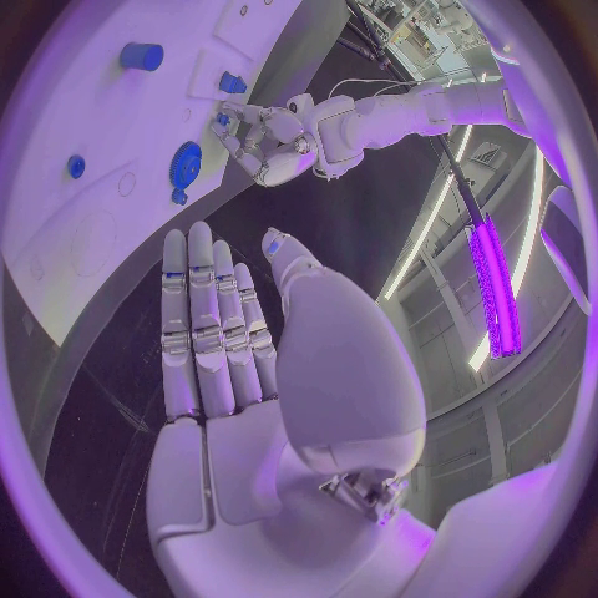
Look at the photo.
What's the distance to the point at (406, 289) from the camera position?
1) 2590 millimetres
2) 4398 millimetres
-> 1) 2590 millimetres
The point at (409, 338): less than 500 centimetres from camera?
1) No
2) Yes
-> 2) Yes
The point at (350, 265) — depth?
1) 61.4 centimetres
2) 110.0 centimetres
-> 2) 110.0 centimetres
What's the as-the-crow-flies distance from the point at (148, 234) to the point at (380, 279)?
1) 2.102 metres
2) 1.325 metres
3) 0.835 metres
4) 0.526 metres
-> 2) 1.325 metres
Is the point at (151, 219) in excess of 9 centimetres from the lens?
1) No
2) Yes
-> 2) Yes
